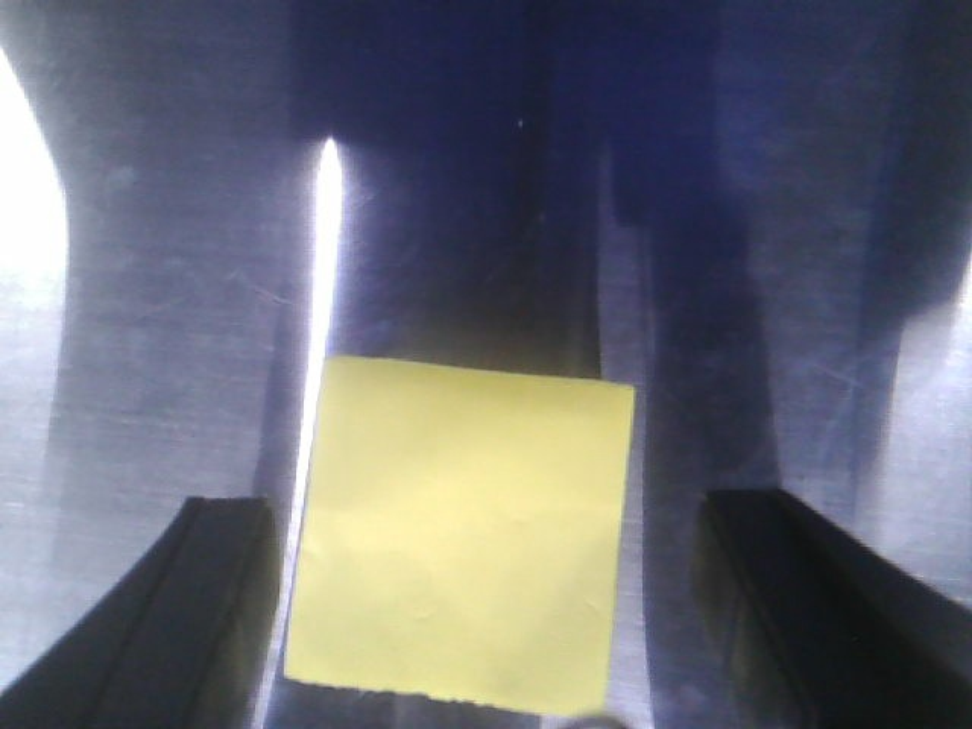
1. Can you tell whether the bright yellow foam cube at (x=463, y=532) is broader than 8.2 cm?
No.
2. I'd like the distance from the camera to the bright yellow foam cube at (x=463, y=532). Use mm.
144
